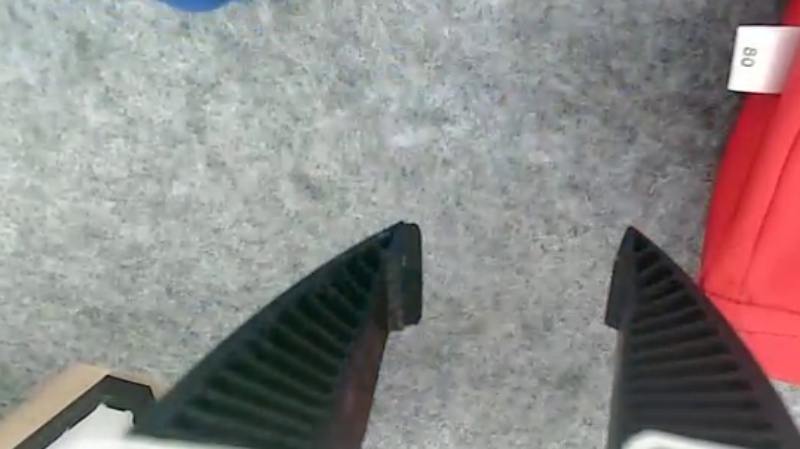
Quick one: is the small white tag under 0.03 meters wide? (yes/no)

yes

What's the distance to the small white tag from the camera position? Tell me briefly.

In camera coordinates, the small white tag has a depth of 0.145 meters.

